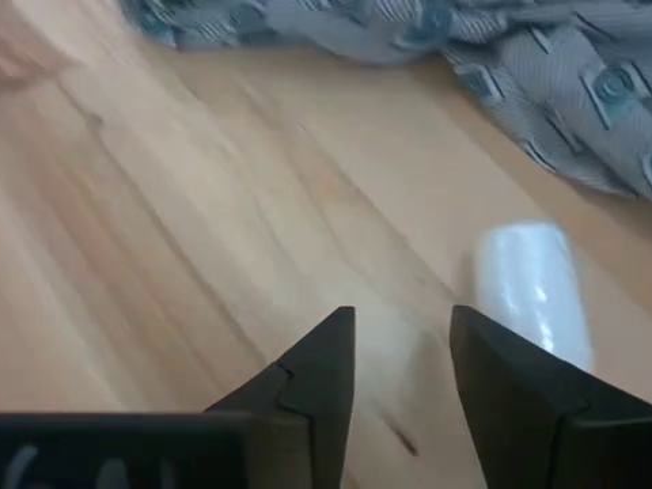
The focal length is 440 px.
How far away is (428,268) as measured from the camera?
0.132 m

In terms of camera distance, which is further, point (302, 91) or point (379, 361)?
point (302, 91)

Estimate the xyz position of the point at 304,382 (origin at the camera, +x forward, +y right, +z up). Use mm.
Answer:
(67, -3, -21)

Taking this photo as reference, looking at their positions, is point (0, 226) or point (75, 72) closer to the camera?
point (0, 226)

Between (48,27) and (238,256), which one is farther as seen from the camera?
(48,27)

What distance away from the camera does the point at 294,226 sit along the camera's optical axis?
0.136 m

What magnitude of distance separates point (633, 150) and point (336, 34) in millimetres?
99

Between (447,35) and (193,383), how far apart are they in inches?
5.13

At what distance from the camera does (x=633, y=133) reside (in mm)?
125

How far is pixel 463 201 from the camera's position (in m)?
0.140

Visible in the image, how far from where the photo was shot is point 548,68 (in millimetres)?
133

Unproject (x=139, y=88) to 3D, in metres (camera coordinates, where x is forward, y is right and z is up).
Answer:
(0.154, -0.063, 0.052)

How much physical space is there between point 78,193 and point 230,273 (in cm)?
5.3

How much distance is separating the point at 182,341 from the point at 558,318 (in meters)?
0.098

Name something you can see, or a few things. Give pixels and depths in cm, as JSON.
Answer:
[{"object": "white roll", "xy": [538, 294], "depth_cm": 10.6}]

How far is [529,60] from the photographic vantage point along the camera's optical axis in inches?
5.38

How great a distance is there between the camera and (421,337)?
12.4cm

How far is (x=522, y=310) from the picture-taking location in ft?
0.347
